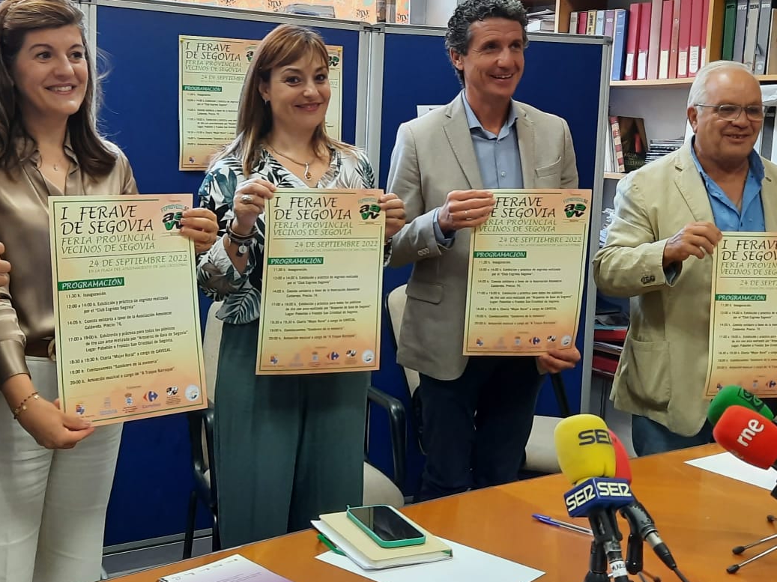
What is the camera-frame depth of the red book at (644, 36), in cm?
464.5
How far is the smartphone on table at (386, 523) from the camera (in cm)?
152.6
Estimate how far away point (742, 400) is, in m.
1.62
